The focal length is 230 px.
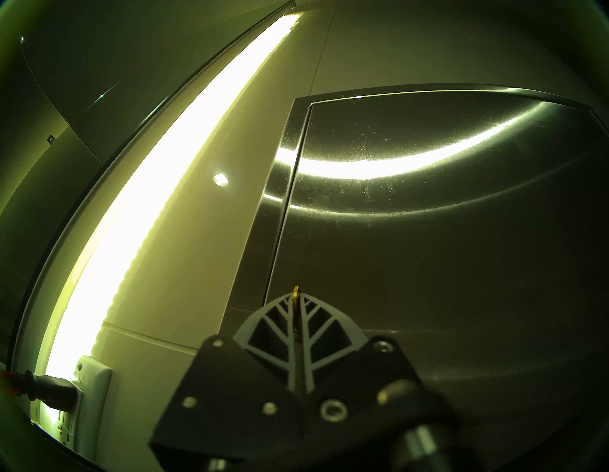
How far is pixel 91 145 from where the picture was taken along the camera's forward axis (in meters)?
0.65

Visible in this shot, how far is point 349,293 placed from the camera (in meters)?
0.13

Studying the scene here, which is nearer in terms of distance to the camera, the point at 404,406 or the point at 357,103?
the point at 404,406

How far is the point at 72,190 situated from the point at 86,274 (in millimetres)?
721

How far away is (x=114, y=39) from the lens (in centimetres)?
111.9

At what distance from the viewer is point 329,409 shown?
4.7cm

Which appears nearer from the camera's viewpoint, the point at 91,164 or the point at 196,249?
the point at 196,249

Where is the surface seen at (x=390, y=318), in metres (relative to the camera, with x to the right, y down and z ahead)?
(0.048, 0.045, 0.119)

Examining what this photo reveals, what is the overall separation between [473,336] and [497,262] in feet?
0.15

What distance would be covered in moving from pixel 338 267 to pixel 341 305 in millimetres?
24

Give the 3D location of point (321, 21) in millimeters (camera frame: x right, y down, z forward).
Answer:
(67, -647, 609)

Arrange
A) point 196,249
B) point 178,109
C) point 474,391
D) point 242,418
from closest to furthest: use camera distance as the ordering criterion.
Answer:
point 242,418 → point 474,391 → point 196,249 → point 178,109

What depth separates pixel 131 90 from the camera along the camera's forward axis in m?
0.68

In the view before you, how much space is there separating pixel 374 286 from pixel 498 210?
0.10m

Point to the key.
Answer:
(295, 293)

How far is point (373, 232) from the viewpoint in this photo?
0.15 m

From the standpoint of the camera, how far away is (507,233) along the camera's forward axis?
12.6 centimetres

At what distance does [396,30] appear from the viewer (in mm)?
418
